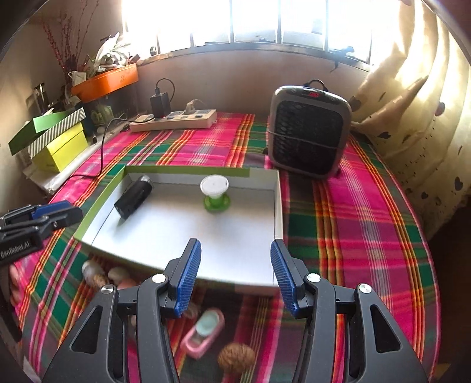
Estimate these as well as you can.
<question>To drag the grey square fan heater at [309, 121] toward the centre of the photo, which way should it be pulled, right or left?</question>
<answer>left</answer>
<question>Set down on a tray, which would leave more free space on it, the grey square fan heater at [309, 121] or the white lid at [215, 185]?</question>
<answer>the white lid</answer>
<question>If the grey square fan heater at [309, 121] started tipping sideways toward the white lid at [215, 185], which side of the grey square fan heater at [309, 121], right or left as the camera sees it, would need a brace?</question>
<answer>left</answer>
